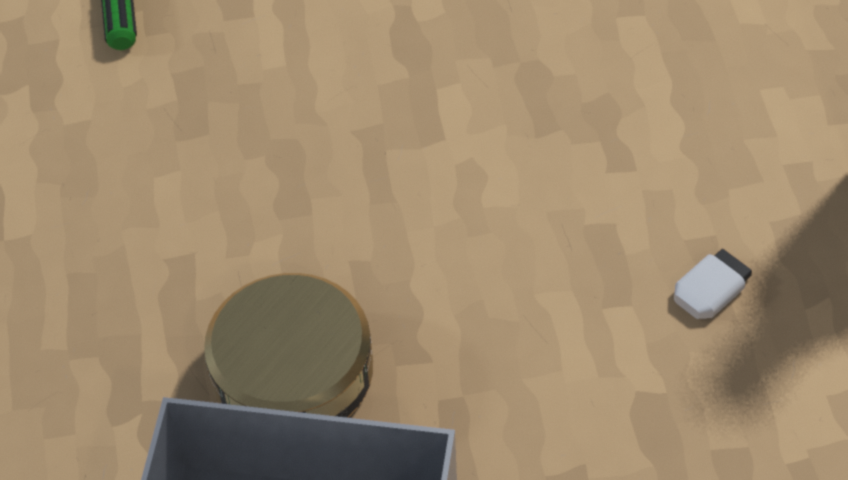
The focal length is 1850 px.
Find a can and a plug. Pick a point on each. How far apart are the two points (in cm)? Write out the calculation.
Can: pixel (290, 347), depth ≈ 93.8 cm
Plug: pixel (711, 284), depth ≈ 98.1 cm
Difference across the image ≈ 22.2 cm
Depth difference = 98.1 - 93.8 = 4.3 cm
Straight-line distance = sqrt(difference across the image^2 + depth difference^2) = sqrt(22.2^2 + 4.3^2) = 22.6 cm
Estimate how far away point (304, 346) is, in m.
0.938
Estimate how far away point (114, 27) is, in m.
1.094
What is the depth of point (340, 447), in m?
0.895
